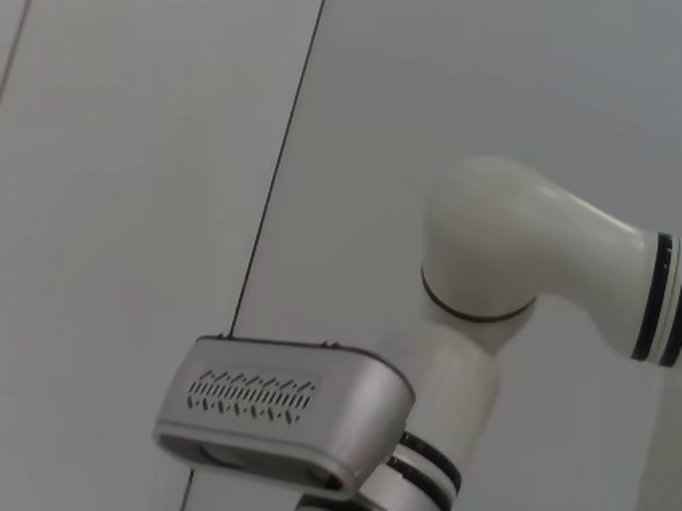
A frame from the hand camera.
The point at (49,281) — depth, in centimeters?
67.0 centimeters.

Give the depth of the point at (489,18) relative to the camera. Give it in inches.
36.0 inches.

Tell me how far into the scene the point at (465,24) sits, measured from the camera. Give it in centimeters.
91.8 centimeters.

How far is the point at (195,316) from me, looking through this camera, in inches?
34.0 inches.

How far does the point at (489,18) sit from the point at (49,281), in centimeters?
47.9 centimeters.

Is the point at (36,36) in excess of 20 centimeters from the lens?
Yes.

